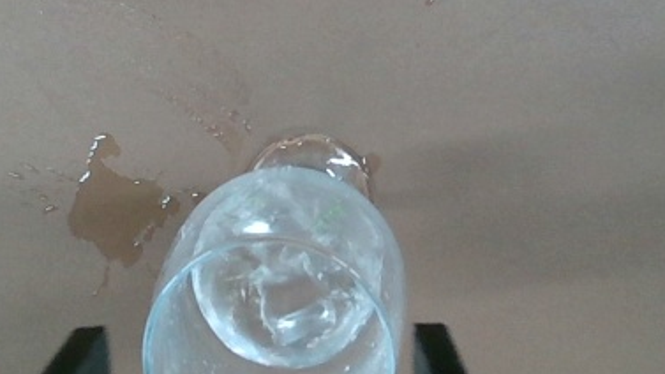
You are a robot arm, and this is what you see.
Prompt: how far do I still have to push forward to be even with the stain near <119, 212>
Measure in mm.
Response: about 208 mm

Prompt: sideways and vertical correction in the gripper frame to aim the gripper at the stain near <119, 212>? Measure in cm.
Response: 8.9 cm left, 2.5 cm down

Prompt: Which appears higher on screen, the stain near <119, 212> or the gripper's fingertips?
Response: the stain near <119, 212>

